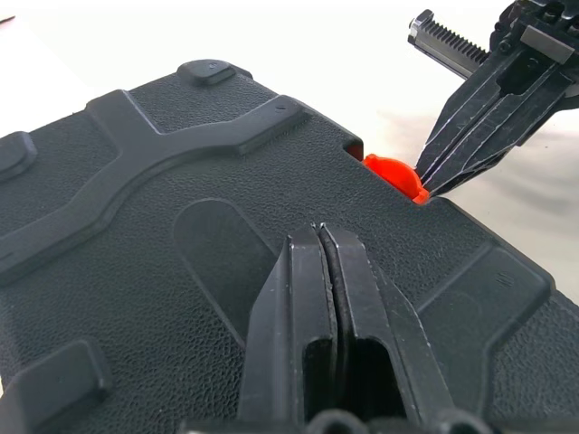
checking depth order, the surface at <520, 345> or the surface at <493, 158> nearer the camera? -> surface at <520, 345>
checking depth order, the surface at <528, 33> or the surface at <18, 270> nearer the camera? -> surface at <18, 270>
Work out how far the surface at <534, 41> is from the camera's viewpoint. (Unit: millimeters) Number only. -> 131
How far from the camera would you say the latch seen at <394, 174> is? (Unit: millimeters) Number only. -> 133
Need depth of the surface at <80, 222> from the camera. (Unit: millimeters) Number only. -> 118
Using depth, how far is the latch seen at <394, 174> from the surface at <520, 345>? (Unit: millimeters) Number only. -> 68
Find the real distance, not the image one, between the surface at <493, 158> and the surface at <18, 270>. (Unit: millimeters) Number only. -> 164
